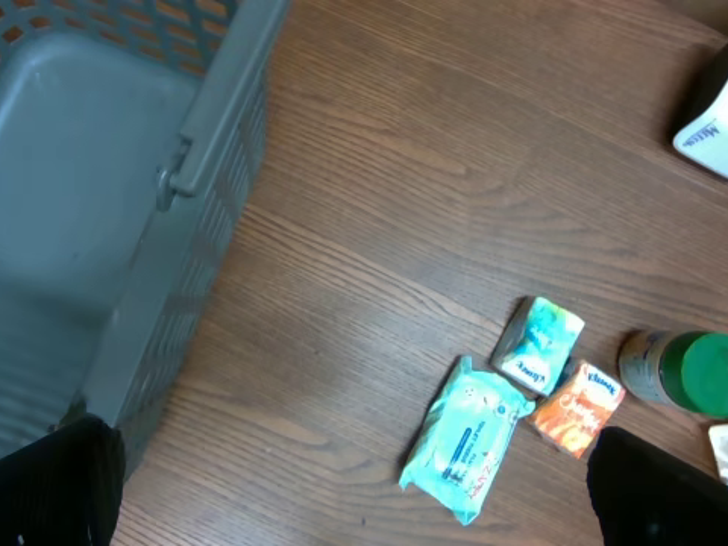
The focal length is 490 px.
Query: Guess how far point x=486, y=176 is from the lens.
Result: 47.3 centimeters
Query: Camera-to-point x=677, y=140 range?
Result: 47.9 centimeters
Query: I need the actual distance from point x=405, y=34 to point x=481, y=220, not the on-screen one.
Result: 19.7 centimeters
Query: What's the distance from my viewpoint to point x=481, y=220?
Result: 46.9 centimeters
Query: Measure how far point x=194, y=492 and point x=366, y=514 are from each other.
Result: 15.1 centimeters
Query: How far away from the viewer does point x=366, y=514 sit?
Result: 43.3 centimeters
